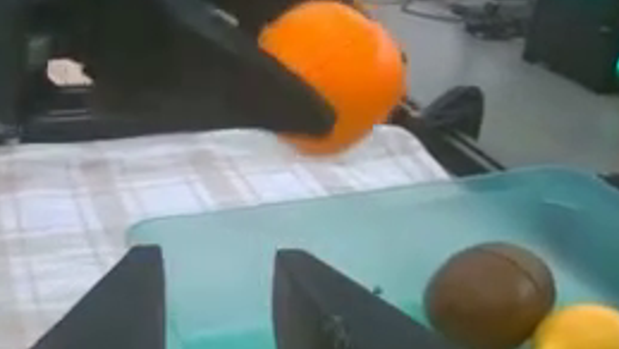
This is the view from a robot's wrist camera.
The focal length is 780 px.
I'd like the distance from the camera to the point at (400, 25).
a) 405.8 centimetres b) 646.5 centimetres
a
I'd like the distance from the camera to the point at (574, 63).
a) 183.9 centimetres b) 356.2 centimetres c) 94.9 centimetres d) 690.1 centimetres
b
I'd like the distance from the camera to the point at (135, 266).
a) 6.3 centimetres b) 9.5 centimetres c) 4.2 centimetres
b
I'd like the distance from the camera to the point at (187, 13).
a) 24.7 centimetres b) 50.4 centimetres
a
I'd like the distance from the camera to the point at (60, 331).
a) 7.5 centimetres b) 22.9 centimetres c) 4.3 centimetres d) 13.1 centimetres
a
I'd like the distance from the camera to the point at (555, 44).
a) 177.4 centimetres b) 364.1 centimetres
b
